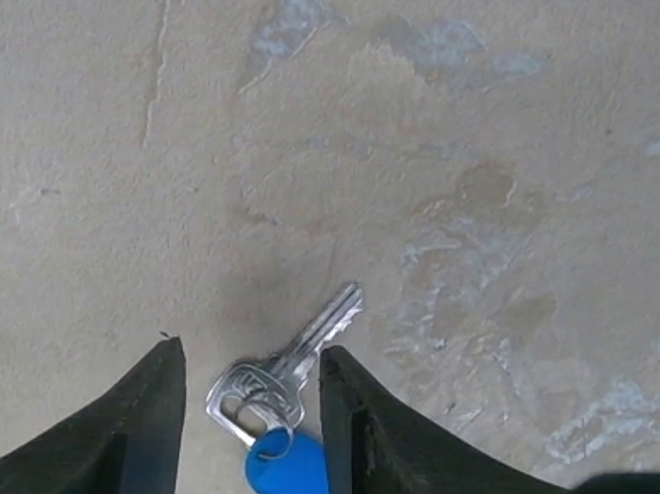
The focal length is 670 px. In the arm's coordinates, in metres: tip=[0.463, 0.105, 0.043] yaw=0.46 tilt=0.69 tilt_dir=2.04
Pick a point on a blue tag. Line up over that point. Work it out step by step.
Blue tag: at (285, 476)
Spot straight below the gripper: (261, 329)
Offset right in the picture ≈ 0.006 m
Offset up in the picture ≈ -0.041 m
Picture right, in the arm's axes = (cos(yaw), sin(yaw)) = (cos(0.46), sin(0.46)) = (0.896, 0.444)
Picture up, in the arm's axes = (-sin(yaw), cos(yaw)) = (-0.444, 0.896)
Move = offset right · picture right + offset up · picture up = 0.006 · (0.896, 0.444) + (-0.041) · (-0.444, 0.896) = (0.024, -0.034) m
Goal = tip + move = (0.463, 0.105) + (0.024, -0.034) = (0.487, 0.071) m
Distance to move = √(0.024² + (-0.034)²) = 0.042 m
Already lined up (within 0.02 m)? 0.042 ≥ 0.02, so no
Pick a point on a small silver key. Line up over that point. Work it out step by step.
Small silver key: at (259, 384)
Spot straight below the gripper: (261, 329)
Offset right in the picture ≈ -0.001 m
Offset up in the picture ≈ -0.016 m
Picture right, in the arm's axes = (cos(yaw), sin(yaw)) = (cos(0.46), sin(0.46)) = (0.896, 0.444)
Picture up, in the arm's axes = (-sin(yaw), cos(yaw)) = (-0.444, 0.896)
Move = offset right · picture right + offset up · picture up = -0.001 · (0.896, 0.444) + (-0.016) · (-0.444, 0.896) = (0.006, -0.015) m
Goal = tip + move = (0.463, 0.105) + (0.006, -0.015) = (0.469, 0.090) m
Distance to move = √(0.006² + (-0.015)²) = 0.016 m
Already lined up (within 0.02 m)? 0.016 < 0.02, so yes
